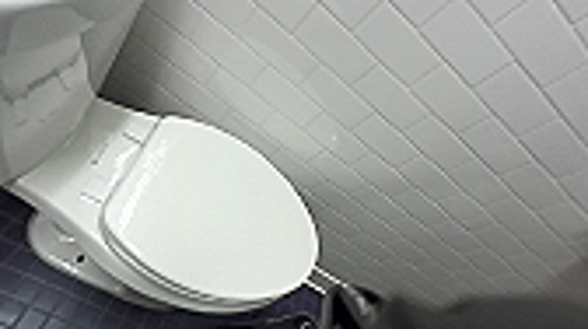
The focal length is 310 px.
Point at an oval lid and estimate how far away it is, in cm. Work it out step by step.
Pixel: (208, 218)
Edges: (133, 164), (305, 279)
Size in pixels = √((305 − 133)² + (279 − 164)²) = 207 px
True size ≈ 40.8 cm
Distance from the camera = focal length × true size / size in pixels = 310 × 40.8 / 207 = 61.1 cm
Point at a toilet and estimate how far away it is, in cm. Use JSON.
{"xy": [173, 222], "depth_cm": 55.7}
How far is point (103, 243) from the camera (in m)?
0.500
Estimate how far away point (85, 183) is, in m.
0.540
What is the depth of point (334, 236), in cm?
99.1
